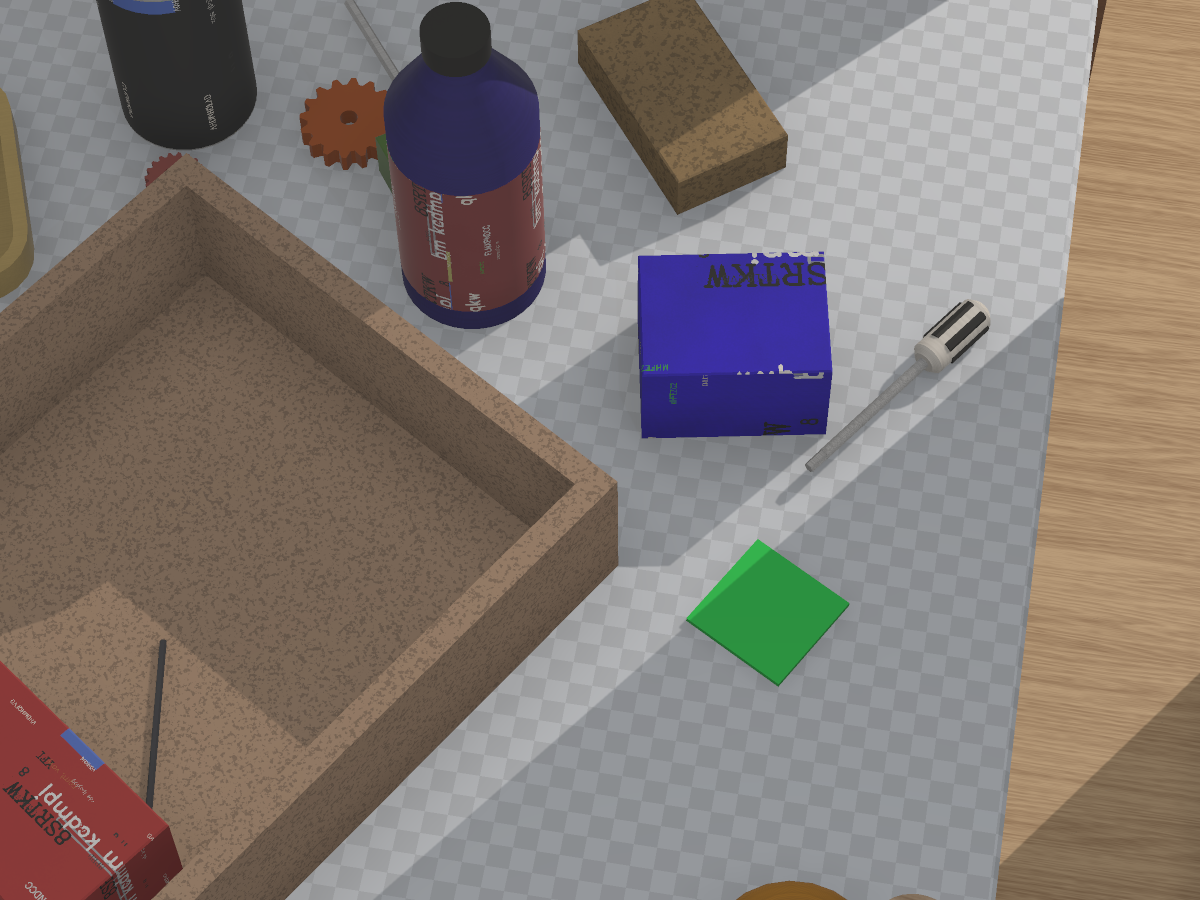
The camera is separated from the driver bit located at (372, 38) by 1.50 metres.
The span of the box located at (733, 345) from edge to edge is 0.08 metres.
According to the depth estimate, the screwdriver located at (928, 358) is 1.39 metres from the camera.
